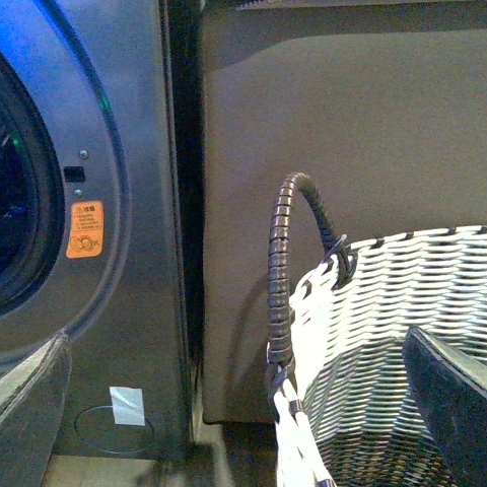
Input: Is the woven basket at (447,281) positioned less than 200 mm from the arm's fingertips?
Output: No.
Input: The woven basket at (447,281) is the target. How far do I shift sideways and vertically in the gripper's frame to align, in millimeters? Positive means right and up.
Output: 224, -141
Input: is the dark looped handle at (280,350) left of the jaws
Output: No.
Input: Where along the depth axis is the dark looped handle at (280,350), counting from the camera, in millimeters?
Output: 198
